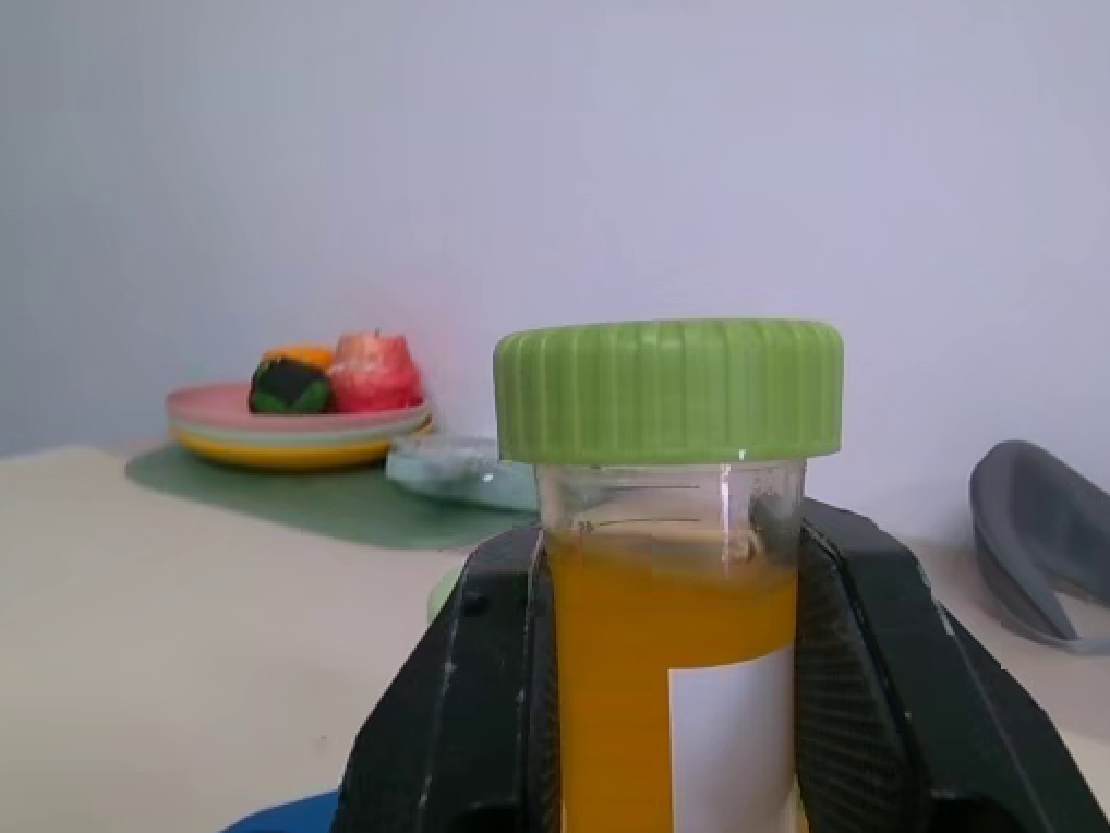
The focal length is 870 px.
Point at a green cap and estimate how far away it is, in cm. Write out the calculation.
Position in the image: (637, 391)
Edge pixels: (495, 396), (840, 388)
Span in the image = √((840 - 495)² + (396 - 388)²) = 345 px
Real span ≈ 3.1 cm
Depth = focal length · real span / span in the image = 870 · 3.1 / 345 = 7.8 cm
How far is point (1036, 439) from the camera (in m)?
0.518
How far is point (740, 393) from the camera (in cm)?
7.2
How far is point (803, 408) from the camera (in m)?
0.075
